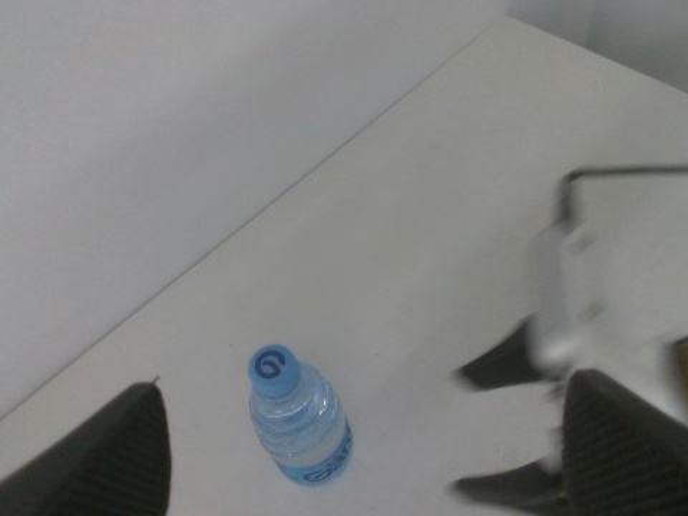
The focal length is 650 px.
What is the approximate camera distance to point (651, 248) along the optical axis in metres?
0.61

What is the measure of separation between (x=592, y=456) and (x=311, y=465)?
0.40 meters

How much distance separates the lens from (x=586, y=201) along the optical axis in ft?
2.17

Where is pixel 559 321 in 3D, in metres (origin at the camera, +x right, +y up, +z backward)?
(0.101, -0.030, -0.304)

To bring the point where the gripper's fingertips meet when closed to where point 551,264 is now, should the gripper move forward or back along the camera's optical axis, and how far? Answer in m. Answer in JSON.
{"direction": "forward", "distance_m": 0.215}

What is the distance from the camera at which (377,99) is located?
0.76 meters

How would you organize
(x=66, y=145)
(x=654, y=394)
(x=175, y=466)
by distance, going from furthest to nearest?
(x=175, y=466) → (x=66, y=145) → (x=654, y=394)

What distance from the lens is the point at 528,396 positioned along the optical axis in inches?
21.98

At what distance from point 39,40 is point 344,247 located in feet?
1.17

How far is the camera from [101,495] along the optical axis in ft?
0.30

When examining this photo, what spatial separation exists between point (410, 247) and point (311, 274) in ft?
0.35

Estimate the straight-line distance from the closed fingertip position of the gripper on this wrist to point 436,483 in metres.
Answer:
0.44

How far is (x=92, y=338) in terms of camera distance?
25.18 inches

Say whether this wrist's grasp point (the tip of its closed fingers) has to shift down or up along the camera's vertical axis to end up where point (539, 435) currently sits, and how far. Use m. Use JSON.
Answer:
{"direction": "down", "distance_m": 0.115}

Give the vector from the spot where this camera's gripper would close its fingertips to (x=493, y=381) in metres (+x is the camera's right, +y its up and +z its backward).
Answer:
(0.093, -0.049, -0.300)

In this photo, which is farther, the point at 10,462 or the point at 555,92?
the point at 555,92

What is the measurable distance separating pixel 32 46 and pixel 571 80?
58.9cm

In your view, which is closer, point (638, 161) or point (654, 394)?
point (654, 394)

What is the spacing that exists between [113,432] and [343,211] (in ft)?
2.08

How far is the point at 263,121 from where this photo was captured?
647mm

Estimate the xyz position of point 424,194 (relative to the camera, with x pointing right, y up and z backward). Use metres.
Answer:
(0.089, 0.071, -0.717)

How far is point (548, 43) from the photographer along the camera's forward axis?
0.82 meters

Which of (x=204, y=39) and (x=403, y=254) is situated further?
(x=403, y=254)

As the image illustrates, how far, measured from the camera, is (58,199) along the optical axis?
1.705 ft

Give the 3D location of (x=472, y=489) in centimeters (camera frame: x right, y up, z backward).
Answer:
(7.4, -13.4, -37.5)

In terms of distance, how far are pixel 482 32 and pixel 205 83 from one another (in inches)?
17.04

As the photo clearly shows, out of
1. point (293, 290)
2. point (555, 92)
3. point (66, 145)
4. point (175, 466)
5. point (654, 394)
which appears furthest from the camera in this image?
point (555, 92)
